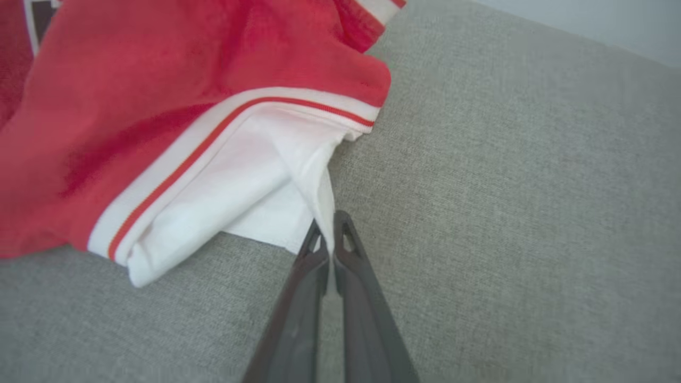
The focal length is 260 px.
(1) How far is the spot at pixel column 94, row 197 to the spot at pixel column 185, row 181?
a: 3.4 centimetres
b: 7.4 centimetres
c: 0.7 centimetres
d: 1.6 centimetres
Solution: a
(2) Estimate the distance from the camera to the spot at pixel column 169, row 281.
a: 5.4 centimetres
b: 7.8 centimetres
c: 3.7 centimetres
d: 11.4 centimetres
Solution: d
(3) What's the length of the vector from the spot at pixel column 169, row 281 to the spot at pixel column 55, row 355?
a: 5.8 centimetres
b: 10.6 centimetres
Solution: a
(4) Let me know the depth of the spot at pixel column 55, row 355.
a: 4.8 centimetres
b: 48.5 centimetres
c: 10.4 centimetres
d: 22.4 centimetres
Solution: c
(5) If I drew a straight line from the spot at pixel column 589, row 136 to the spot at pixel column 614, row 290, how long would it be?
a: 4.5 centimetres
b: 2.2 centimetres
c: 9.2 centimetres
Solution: c
